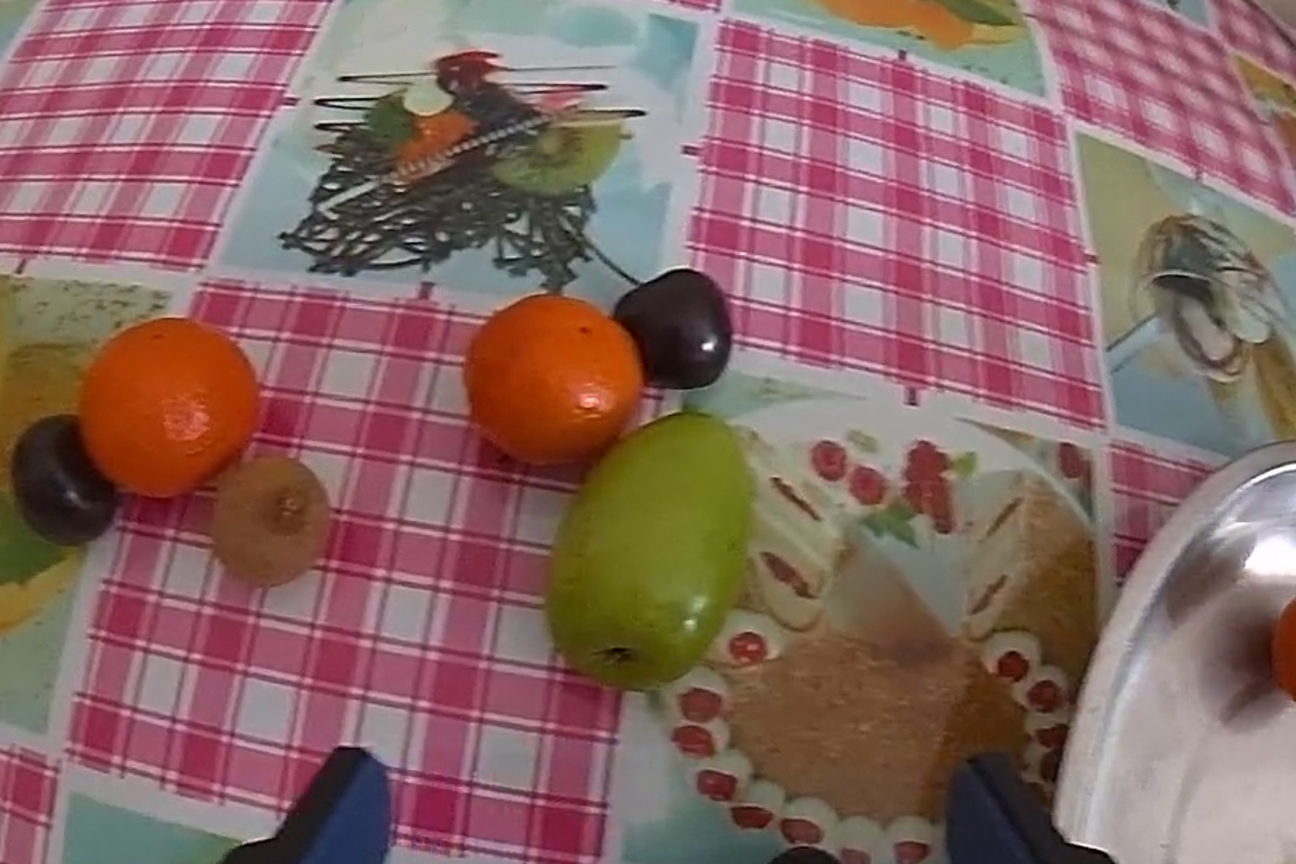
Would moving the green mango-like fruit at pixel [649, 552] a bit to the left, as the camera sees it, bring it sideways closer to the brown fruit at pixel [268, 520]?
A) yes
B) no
A)

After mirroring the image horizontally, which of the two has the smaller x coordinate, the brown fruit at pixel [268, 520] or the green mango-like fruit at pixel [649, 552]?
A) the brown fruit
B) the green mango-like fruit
B)

